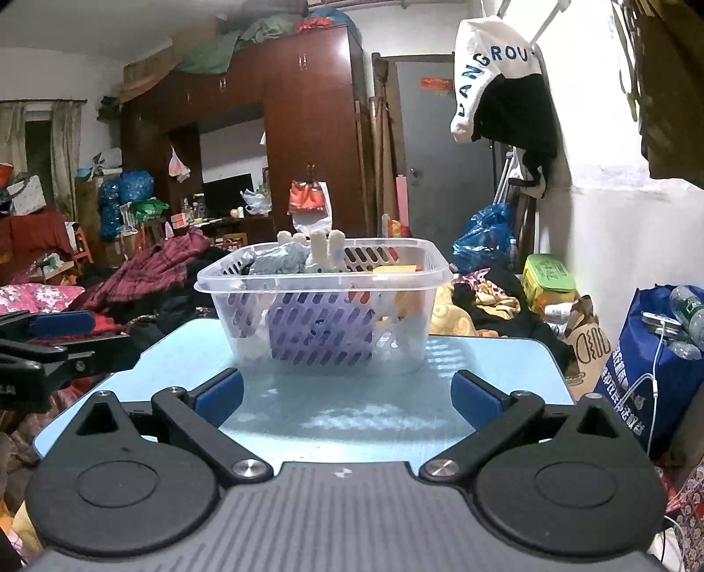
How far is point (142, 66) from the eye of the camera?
7.812 feet

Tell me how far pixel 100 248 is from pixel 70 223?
1.576 ft

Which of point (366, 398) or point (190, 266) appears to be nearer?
point (366, 398)

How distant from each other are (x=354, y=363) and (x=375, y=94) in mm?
2929

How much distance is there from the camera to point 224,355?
0.431 meters

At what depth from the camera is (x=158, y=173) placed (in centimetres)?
278.0

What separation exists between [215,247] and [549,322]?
59.30 inches

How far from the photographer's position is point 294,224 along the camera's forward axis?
2602 mm

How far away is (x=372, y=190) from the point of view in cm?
262.5

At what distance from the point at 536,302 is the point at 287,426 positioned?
107.3 centimetres

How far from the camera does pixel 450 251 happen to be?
272.3 cm

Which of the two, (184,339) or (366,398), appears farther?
(184,339)

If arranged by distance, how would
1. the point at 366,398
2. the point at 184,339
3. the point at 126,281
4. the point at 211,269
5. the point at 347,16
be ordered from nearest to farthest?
1. the point at 366,398
2. the point at 211,269
3. the point at 184,339
4. the point at 126,281
5. the point at 347,16

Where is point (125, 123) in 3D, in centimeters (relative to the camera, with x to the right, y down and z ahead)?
(-248.8, -191.1, 264.9)

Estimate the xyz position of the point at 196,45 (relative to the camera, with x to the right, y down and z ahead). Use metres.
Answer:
(-1.478, -2.416, 2.214)

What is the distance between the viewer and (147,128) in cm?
262.5

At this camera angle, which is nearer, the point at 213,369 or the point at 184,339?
the point at 213,369

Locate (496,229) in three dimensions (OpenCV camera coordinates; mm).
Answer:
(718, -326, 1474)

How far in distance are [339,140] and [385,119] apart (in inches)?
22.52

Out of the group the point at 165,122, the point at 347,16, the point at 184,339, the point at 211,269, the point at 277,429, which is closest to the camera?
the point at 277,429

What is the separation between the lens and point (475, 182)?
250.4 centimetres

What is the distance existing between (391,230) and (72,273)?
2946 millimetres

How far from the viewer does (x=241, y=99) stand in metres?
2.353
